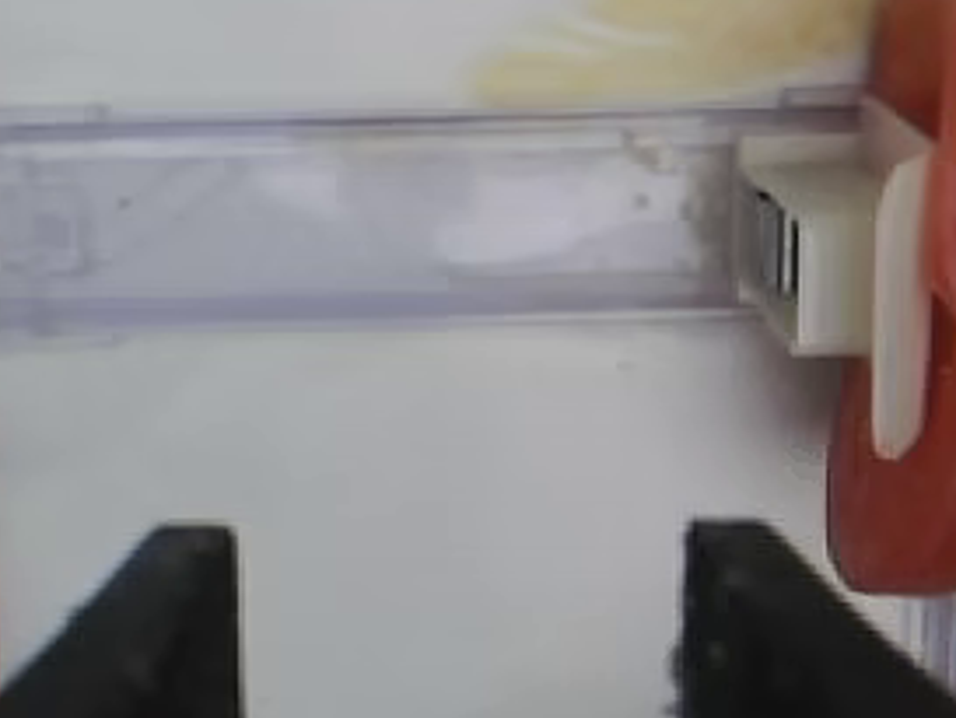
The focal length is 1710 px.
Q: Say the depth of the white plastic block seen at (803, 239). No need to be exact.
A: 23 cm
